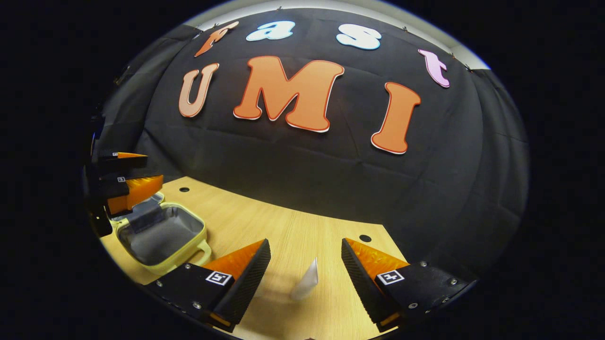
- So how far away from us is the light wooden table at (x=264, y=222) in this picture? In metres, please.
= 0.520
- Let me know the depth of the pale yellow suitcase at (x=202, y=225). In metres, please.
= 0.332
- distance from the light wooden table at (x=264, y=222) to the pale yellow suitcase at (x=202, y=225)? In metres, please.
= 0.236
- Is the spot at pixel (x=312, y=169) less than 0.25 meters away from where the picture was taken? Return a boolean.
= false
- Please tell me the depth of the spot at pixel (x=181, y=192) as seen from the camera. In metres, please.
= 0.526
